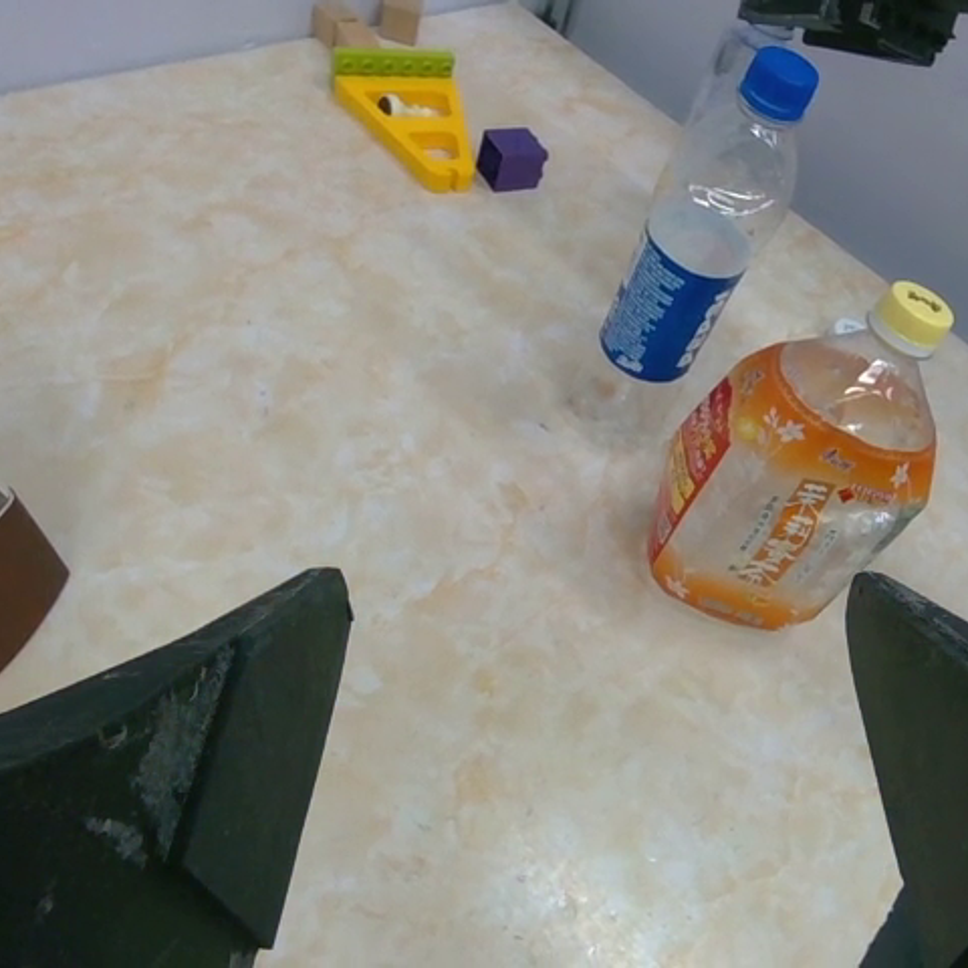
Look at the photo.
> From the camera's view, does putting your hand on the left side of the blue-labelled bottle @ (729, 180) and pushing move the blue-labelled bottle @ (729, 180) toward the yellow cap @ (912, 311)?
yes
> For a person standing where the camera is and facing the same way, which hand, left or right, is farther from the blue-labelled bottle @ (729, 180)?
left
